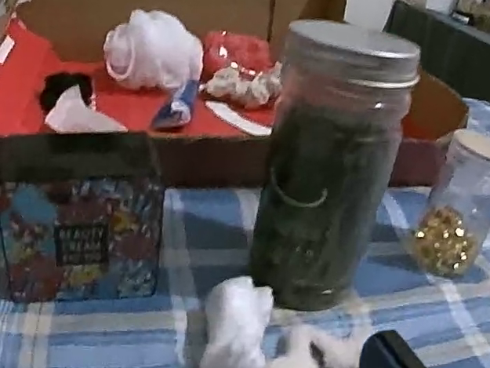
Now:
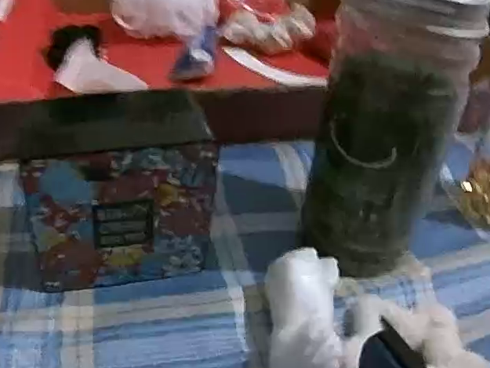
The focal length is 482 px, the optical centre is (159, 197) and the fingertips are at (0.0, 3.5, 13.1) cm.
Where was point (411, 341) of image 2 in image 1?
[339, 366]
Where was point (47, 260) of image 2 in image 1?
[15, 272]
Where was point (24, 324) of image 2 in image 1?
out of view
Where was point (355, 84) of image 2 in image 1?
[293, 132]
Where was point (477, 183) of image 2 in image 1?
[428, 230]
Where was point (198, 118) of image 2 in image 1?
[150, 155]
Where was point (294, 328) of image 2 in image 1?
[222, 343]
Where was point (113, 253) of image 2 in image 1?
[73, 270]
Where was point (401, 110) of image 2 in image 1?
[334, 155]
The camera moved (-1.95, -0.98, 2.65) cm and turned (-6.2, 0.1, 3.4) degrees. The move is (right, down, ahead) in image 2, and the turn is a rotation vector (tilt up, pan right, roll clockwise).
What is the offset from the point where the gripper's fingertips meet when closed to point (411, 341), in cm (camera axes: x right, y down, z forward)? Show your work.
In image 1: (339, 366)
Lens distortion: too large to triangulate
Estimated depth ≈ 16.1 cm
Right of the camera ≈ 9.7 cm
Down from the camera ≈ 5.5 cm
From the fingertips = (right, down, depth) − fingertips = (9.7, 5.5, 16.1) − (0.0, 3.5, 13.1) = (9.7, 2.0, 3.0) cm
If I closed now, would that point be between the fingertips? no
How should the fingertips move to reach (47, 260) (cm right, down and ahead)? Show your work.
In image 1: (15, 272)
Lens distortion: small
With the camera's turn undone = (15, 272) rotated by (6.2, -0.1, -3.4) degrees = (19, 228)
Disparity in y = 228 − 260 = -32 px
Pixels from centre = 228 − 197 = 31 px
Depth = (focal length × move down − pixels from centre × move ahead) / disparity = (482 × (-0.98) − 31 × 2.65) / (-32) = (-472.36 − 82.15) / (-32) = -554.51 / (-32) = 17.3 cm
Right of the camera = (x − centre x) × depth / focal length = (47 − 159) × 17.3 / 482 = -4.0 cm
Down from the camera = (y − centre y) × depth / focal length = (260 − 197) × 17.3 / 482 = 2.3 cm
From the fingertips = (right, down, depth) − fingertips = (-4.0, 2.3, 17.3) − (0.0, 3.5, 13.1) = (-4.0, -1.2, 4.2) cm
If I closed now, would that point be between the fingertips? no
